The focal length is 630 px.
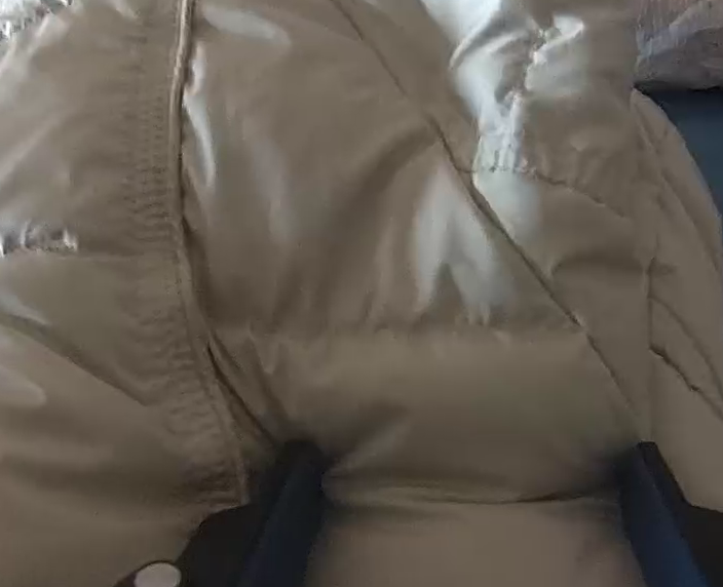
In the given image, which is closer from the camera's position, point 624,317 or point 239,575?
point 239,575

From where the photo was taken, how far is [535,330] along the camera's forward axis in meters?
0.11

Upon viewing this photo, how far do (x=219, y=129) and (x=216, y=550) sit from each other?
3.16 inches

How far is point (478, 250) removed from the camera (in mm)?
111

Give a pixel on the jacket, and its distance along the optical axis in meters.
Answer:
[325,201], 0.118 meters

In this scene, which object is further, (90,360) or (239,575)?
(90,360)

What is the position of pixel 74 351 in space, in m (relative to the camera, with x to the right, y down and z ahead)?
(-0.054, 0.010, 0.109)

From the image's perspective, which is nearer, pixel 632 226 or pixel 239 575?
pixel 239 575

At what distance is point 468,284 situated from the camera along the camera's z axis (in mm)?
111

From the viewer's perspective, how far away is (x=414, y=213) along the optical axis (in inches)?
4.62

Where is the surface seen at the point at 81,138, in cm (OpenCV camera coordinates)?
(-6.2, -3.3, 12.6)

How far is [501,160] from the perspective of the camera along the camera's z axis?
0.378ft

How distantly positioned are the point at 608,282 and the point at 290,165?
0.07 metres

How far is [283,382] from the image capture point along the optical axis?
11.3 centimetres

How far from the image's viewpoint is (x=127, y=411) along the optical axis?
0.11 meters

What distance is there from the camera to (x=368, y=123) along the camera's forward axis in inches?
4.88

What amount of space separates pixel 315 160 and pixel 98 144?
0.161ft
